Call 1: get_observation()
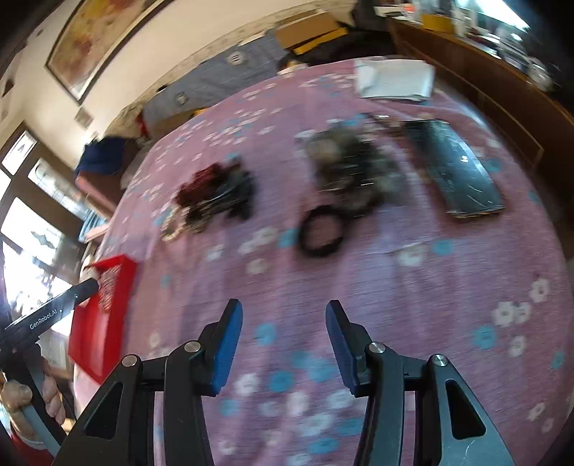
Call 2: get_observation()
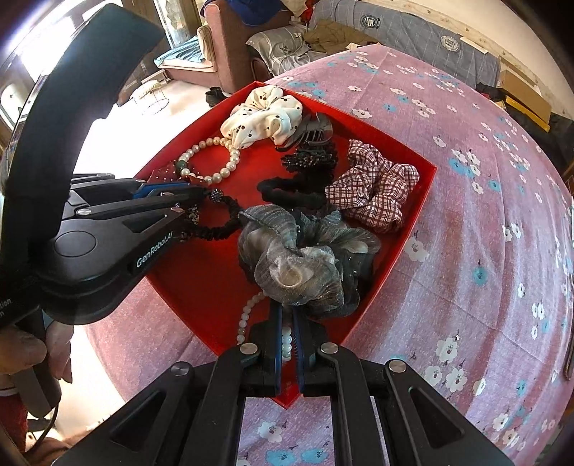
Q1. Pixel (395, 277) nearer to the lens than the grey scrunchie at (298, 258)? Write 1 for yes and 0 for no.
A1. 0

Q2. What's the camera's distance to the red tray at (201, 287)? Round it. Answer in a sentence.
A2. Its depth is about 17 cm.

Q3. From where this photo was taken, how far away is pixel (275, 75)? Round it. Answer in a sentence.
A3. I'd say 117 cm.

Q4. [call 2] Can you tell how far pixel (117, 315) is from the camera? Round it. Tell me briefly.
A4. Roughly 16 cm from the viewpoint.

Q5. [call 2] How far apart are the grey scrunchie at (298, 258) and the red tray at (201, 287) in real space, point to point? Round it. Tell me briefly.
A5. Just about 10 cm.

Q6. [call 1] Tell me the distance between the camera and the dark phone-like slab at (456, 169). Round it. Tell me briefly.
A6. 17 cm, roughly.

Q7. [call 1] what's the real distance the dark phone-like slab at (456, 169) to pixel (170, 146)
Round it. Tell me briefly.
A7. Straight line: 69 cm.

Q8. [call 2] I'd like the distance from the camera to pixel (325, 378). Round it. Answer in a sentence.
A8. That's 7 cm.

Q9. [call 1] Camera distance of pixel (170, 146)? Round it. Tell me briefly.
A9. Roughly 56 cm from the viewpoint.

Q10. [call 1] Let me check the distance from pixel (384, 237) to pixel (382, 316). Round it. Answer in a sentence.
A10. The distance is about 7 cm.

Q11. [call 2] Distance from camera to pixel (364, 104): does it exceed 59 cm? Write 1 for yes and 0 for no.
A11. 0

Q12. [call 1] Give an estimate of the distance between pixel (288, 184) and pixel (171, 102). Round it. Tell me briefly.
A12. Best guess: 183 cm.

